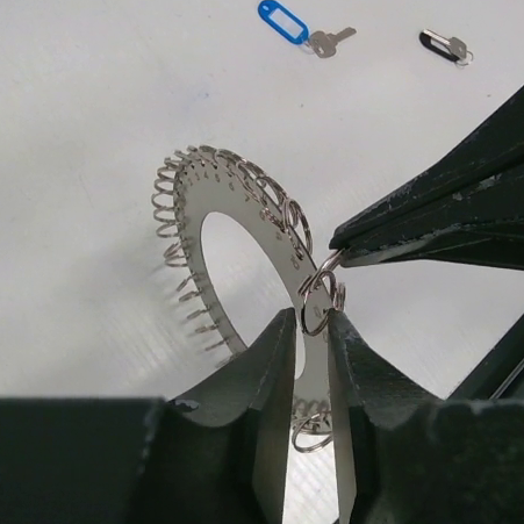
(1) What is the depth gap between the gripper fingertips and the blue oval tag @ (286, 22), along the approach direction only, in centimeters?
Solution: About 32.3 centimeters.
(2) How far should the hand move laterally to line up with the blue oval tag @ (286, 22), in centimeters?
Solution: 2.3 centimeters left.
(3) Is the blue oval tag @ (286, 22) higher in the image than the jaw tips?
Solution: Yes.
